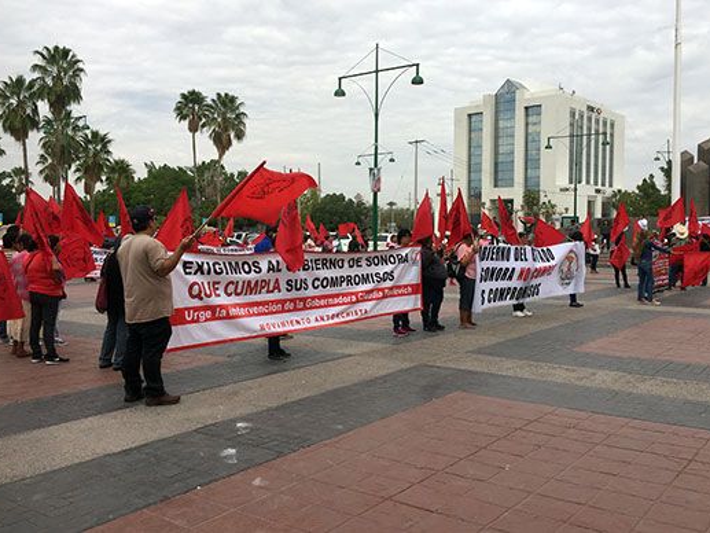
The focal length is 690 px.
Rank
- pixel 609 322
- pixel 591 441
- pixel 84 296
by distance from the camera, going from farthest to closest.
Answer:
pixel 84 296 → pixel 609 322 → pixel 591 441

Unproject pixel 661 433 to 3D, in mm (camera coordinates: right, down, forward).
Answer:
(2430, 1325, 5498)

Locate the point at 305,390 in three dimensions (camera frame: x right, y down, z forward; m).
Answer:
(-0.50, 1.25, 6.93)

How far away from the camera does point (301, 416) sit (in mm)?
5989

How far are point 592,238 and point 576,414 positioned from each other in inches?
754

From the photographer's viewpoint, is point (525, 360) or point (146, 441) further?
point (525, 360)

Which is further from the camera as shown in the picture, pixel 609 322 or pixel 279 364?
pixel 609 322

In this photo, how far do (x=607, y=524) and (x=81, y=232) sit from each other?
29.6 feet

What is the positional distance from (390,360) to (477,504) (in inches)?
175

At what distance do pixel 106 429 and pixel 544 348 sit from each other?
5.93 m

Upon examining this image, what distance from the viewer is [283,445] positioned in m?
5.20

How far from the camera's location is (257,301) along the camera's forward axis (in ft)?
27.2

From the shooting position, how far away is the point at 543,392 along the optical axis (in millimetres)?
6877

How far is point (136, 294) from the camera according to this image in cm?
616

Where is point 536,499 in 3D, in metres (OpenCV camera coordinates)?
(1.09, 1.40, 4.16)

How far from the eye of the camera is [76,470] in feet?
15.3

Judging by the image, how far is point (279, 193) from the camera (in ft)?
23.6

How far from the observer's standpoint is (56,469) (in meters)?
4.69

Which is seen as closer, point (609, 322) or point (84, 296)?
point (609, 322)

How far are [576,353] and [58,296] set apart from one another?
21.8ft

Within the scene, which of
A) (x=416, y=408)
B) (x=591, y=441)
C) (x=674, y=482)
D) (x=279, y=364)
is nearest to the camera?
(x=674, y=482)

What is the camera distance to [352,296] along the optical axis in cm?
976

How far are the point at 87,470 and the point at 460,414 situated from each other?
3.09 metres
